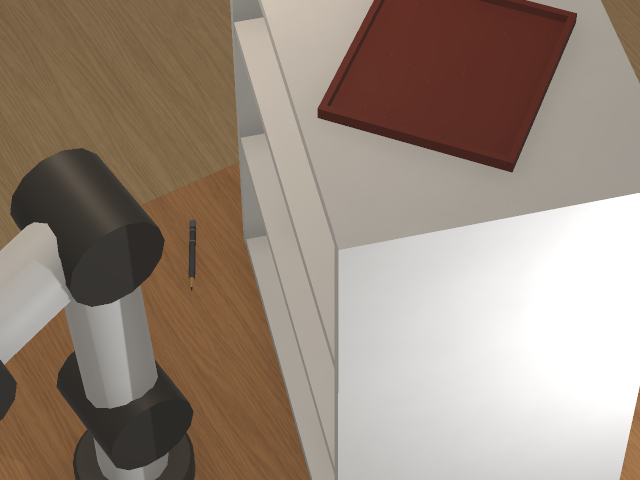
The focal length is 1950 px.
**If I'm looking through this camera, how far away is the tray located at (450,74) (cm)? A rough figure will do. Write numbers in words.**
One hundred eighty-one centimetres

**What's the additional depth of the pencil located at (192,252) compared with the spot at pixel (80,187) (cm)? A rough figure will do. Write numbers in words.**
Fifty-nine centimetres

**What depth does the camera see the spot at pixel (307,461) at (cm)? A rough figure will do. Write numbers in words.**
Two hundred twenty-two centimetres

**whats closer to the camera the spot at pixel (271,321) or the spot at pixel (332,438)**
The spot at pixel (332,438)

**Along the viewing direction, how far away is the spot at pixel (195,230) (cm)? A rough figure will do. Write numbers in words.**
Two hundred forty-five centimetres

**Distance from the pencil located at (192,252) to the spot at pixel (307,461) (cm)? A rough figure will do. Write numbers in words.**
Thirty-four centimetres

**Distance of the spot at pixel (427,215) from the lens (cm)? A rough figure will do. Write numbers in words.**
One hundred seventy-one centimetres

